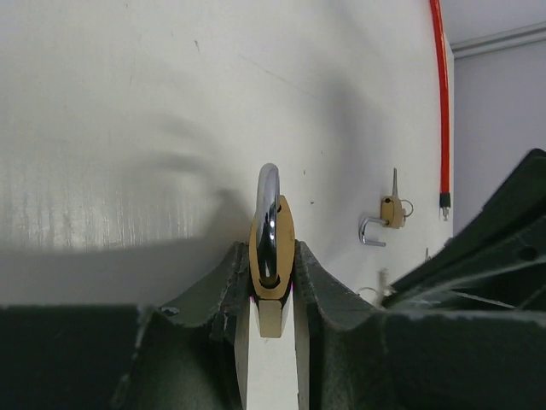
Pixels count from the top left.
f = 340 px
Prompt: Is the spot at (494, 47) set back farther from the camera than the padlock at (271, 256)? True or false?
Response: true

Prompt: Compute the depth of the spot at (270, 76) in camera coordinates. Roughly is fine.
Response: 18 centimetres

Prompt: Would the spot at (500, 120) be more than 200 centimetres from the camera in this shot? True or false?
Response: false

